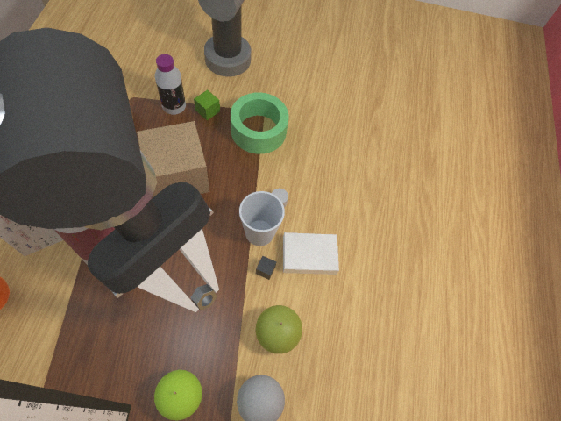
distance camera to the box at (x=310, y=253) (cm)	71.1
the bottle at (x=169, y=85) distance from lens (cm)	77.1
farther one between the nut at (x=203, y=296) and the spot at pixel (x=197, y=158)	spot at pixel (x=197, y=158)
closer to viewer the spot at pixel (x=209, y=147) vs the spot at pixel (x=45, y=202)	spot at pixel (x=45, y=202)
